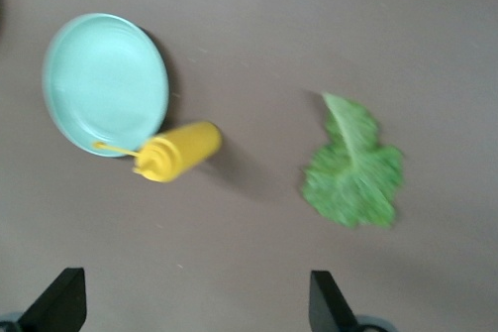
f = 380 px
1. Is the yellow squeeze bottle positioned to the left or right of the gripper in this frame?
Left
2. how much left or right till im lined up with the leaf
I need it in cm.
Right: 16.7 cm
3. Compute the distance along the gripper's forward axis from the finger tips to the yellow squeeze bottle. I need it in cm.
Roughly 24.4 cm
4. In gripper-forward terms, how far away is the leaf from the tips, in cm?
Roughly 29.2 cm
